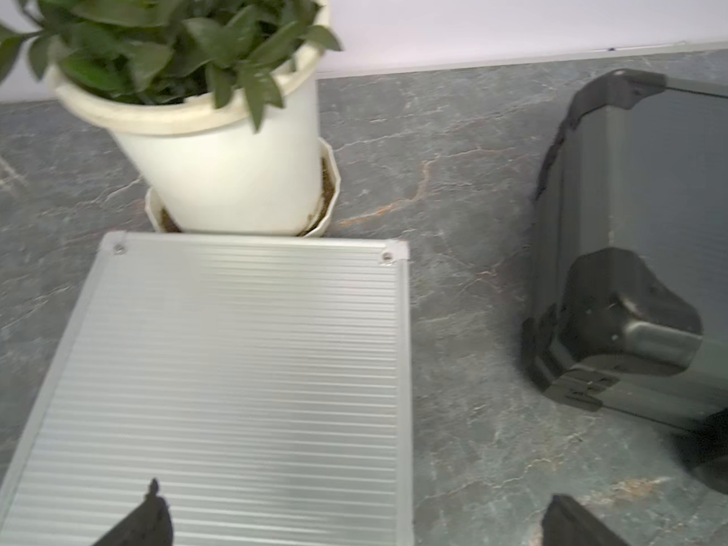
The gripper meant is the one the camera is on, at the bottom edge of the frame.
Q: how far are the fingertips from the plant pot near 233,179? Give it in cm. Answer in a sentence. The plant pot near 233,179 lies roughly 20.8 cm from the fingertips.
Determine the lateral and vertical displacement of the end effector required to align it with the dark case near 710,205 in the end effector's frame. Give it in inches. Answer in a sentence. The sideways and vertical offset from the gripper's axis to the dark case near 710,205 is 7.7 in to the right and 1.6 in up.
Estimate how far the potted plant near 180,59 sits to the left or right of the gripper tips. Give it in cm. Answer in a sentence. The horizontal offset in the image from the tool tip to the potted plant near 180,59 is 8.0 cm to the left.
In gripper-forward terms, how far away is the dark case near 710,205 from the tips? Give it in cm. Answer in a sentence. The dark case near 710,205 lies ahead of the gripper tips, along the gripper axis, by 14.2 cm.
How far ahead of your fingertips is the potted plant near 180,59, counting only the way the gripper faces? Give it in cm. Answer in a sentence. The remaining forward travel before the fingers are even with the potted plant near 180,59 is 14.9 cm.
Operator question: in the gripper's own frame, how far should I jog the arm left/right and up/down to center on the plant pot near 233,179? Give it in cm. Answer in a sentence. The alignment correction needed for the plant pot near 233,179 in gripper coordinates is 7.3 cm to the left and 4.6 cm up.
